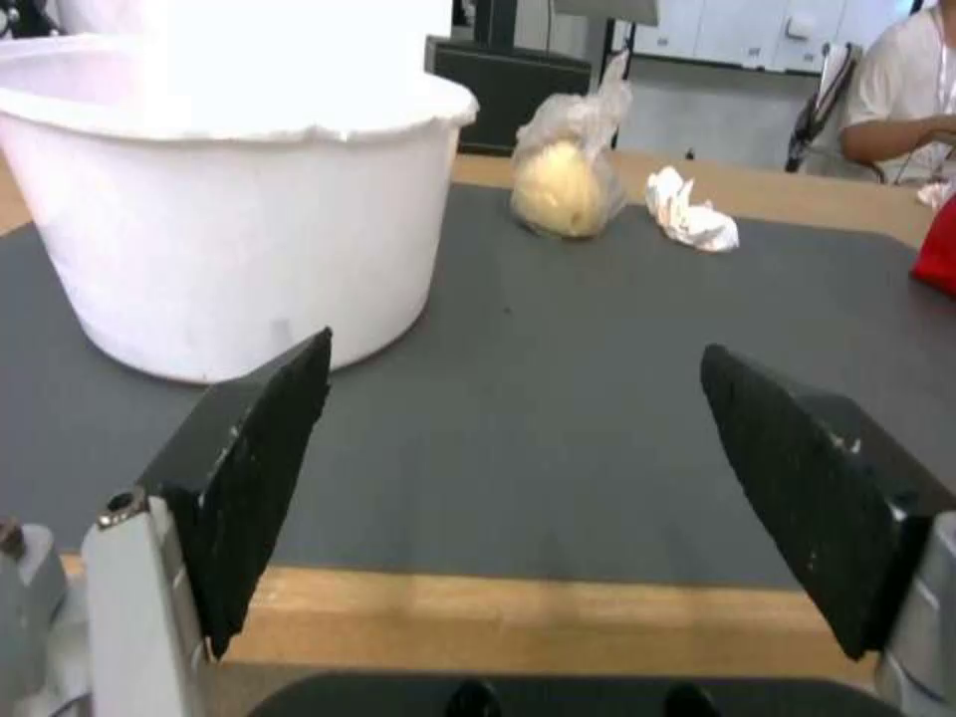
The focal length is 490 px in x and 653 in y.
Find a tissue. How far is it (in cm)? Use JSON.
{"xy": [695, 225], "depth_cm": 42.8}
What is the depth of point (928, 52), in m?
1.749
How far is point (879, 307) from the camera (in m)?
0.376
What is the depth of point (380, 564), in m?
0.164
